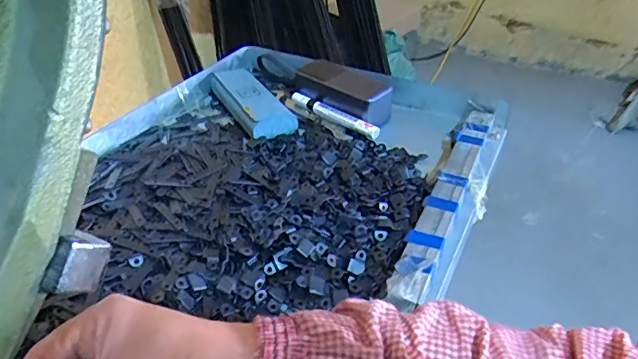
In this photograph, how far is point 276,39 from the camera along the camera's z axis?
5.550 ft

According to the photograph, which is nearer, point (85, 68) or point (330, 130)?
point (85, 68)

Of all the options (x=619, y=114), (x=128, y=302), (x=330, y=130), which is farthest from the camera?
(x=619, y=114)

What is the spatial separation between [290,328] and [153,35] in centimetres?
142.7

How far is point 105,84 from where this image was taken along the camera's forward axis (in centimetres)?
140.7

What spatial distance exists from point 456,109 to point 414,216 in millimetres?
225

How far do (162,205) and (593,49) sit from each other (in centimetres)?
243.3

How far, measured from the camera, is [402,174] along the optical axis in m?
0.54

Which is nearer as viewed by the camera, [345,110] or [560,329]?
[560,329]

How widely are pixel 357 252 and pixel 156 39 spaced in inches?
51.58

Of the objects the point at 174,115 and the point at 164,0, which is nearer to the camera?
the point at 174,115

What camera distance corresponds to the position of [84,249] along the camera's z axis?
191 millimetres

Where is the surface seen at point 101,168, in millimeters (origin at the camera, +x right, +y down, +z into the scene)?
(-230, -12, 534)

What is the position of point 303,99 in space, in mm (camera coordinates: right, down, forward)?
(-21, -107, 671)

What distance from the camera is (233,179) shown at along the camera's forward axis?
0.52m

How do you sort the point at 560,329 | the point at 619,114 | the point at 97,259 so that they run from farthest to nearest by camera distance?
the point at 619,114
the point at 560,329
the point at 97,259

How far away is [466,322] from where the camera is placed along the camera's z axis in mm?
326

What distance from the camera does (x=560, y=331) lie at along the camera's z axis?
0.33 meters

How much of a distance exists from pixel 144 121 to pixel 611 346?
52.7cm

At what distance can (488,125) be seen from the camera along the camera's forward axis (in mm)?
613

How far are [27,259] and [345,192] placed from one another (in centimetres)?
35.5

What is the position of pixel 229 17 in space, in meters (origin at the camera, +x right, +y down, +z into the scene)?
(-0.305, -0.549, 1.713)

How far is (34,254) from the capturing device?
18.2 centimetres
